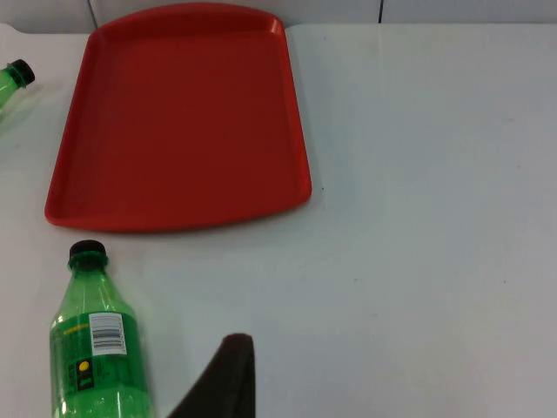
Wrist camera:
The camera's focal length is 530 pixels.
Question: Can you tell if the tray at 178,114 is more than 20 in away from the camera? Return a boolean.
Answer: True

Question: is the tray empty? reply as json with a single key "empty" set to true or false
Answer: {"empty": true}

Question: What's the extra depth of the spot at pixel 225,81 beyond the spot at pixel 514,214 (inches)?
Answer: 6.0

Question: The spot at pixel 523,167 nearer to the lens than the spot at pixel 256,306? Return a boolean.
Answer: False

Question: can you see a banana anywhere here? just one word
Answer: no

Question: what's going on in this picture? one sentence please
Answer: an empty red tray sits on a white surface with a green bottle with a black cap in front of it, another green bottle partly visible at the left edge, and a dark gripper part poking in at the bottom.

